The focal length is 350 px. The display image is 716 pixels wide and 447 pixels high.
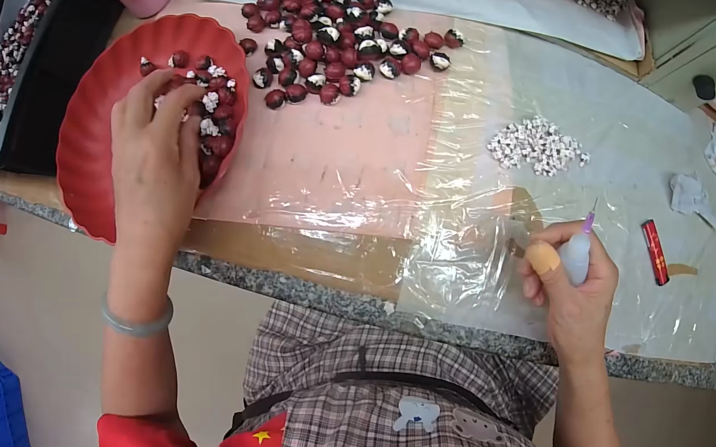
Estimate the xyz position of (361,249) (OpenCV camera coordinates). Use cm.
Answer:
(0.3, 2.4, 31.7)

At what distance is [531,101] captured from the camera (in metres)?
0.321

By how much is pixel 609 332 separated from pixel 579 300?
0.153 metres

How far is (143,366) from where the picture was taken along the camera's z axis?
24.1 cm

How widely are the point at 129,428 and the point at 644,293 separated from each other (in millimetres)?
536

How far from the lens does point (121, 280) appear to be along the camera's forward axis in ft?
0.727

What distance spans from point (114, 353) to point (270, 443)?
15.4 cm

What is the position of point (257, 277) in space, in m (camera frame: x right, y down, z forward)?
(-0.096, 0.051, 0.327)

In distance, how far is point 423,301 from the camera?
31.0cm

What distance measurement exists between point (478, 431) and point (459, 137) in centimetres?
25.7

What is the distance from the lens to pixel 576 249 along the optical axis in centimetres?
21.6

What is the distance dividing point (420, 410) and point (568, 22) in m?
0.436

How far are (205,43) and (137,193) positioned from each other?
8.45 inches

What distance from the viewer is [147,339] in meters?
0.240

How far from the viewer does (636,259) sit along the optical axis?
0.303 m

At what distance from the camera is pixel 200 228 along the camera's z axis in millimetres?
333

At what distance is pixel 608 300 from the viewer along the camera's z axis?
215 millimetres

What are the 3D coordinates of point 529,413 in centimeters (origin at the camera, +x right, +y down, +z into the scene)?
(23.5, 25.1, 38.7)
